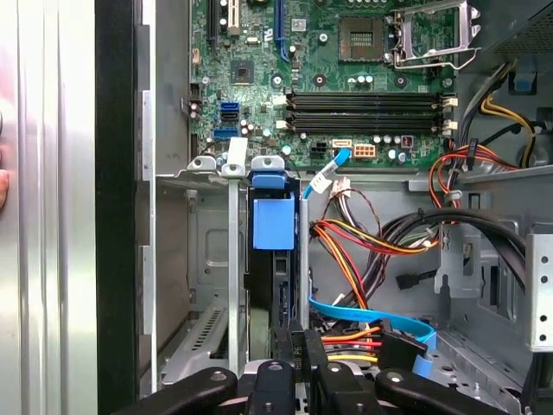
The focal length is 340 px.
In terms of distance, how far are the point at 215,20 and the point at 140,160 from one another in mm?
207

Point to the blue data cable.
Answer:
[371,312]

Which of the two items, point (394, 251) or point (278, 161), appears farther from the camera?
point (394, 251)

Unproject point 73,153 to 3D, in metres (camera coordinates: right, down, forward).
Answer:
(-0.202, -0.058, 0.337)

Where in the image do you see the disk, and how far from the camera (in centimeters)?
(279, 276), 18.3 centimeters

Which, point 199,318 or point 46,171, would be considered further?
point 46,171

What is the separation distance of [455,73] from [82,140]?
14.53 inches

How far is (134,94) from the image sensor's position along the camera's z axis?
0.534 ft

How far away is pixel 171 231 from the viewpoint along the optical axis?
275mm

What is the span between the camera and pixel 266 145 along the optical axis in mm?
317

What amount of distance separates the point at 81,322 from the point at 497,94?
0.47 m

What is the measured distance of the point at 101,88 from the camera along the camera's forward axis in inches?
6.34

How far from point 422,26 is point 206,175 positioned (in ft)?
0.85

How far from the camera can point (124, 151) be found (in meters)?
0.16

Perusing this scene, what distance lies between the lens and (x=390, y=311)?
33.6cm

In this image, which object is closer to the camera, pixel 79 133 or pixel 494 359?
pixel 494 359

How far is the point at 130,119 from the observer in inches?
6.37

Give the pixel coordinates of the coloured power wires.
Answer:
(377,248)

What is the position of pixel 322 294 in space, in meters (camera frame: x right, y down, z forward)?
(0.045, 0.080, 0.334)

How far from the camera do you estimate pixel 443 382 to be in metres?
0.22
